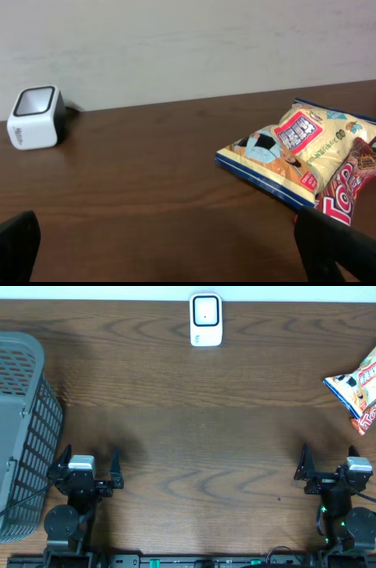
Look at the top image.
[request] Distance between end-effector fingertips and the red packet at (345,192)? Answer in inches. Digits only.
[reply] 11.2
